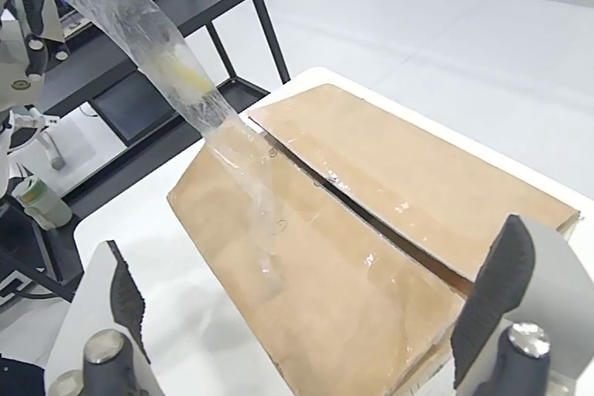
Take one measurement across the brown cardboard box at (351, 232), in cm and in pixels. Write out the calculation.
Real span ~ 23.6 cm
Opposite edges: (264, 347), (427, 133)
Apparent span = sqrt((427 - 264)**2 + (347 - 133)**2) = 269 px
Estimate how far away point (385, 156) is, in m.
0.345
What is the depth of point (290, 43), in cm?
201.4
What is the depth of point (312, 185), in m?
0.332
